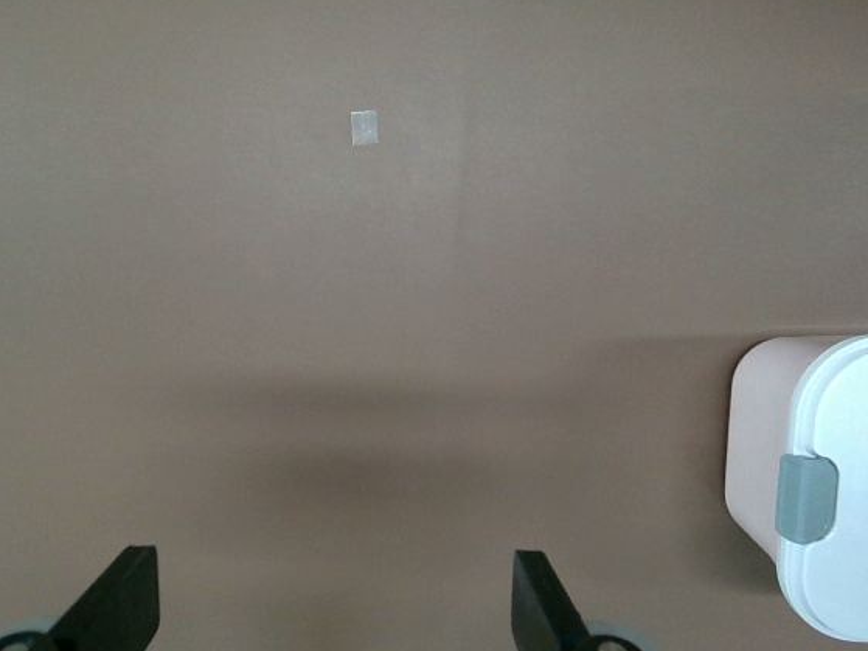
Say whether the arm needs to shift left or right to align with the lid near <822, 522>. right
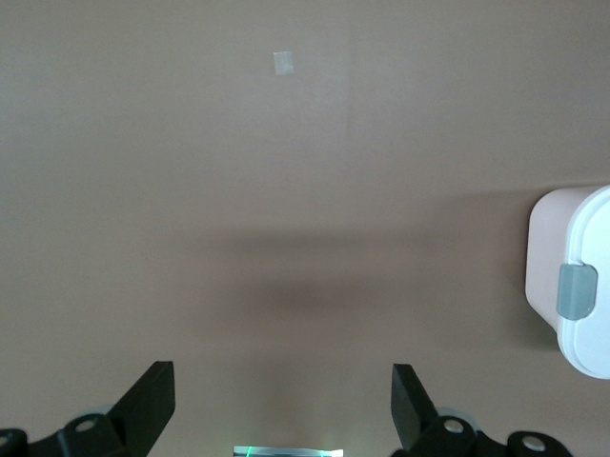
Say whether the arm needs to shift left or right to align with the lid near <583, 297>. right
